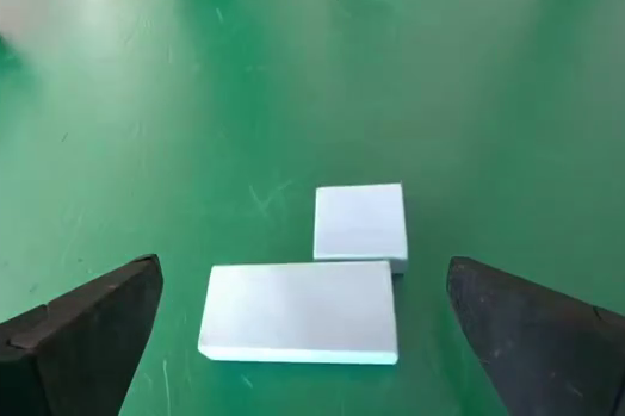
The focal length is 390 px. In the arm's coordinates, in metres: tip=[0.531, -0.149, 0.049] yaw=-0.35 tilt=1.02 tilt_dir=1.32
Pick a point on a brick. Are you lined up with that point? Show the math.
Brick: pixel (298, 311)
Where the gripper would land, going straight down: (310, 286)
Gap right in the image ≈ -0.004 m
Gap up in the image ≈ -0.008 m
Image right, in the arm's axes = (cos(yaw), sin(yaw)) = (cos(-0.35), sin(-0.35)) = (0.939, -0.343)
Image up, in the arm's axes = (-sin(yaw), cos(yaw)) = (0.343, 0.939)
Move = gap right × image right + gap up × image up = -0.004 × (0.939, -0.343) + (-0.008) × (0.343, 0.939) = (-0.007, -0.006) m
Goal = tip + move = (0.531, -0.149) + (-0.007, -0.006) = (0.524, -0.155) m
Distance to move = √((-0.007)² + (-0.006)²) = 0.009 m
Lined up (within 0.02 m)? 0.009 < 0.02, so yes
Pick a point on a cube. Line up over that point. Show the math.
Cube: pixel (360, 221)
Where the gripper would land, going straight down: (310, 286)
Gap right in the image ≈ 0.018 m
Gap up in the image ≈ 0.020 m
Image right, in the arm's axes = (cos(yaw), sin(yaw)) = (cos(-0.35), sin(-0.35)) = (0.939, -0.343)
Image up, in the arm's axes = (-sin(yaw), cos(yaw)) = (0.343, 0.939)
Move = gap right × image right + gap up × image up = 0.018 × (0.939, -0.343) + 0.020 × (0.343, 0.939) = (0.024, 0.013) m
Goal = tip + move = (0.531, -0.149) + (0.024, 0.013) = (0.555, -0.136) m
Distance to move = √(0.024² + 0.013²) = 0.027 m
Lined up to begin with (within 0.02 m)? 0.027 ≥ 0.02, so no
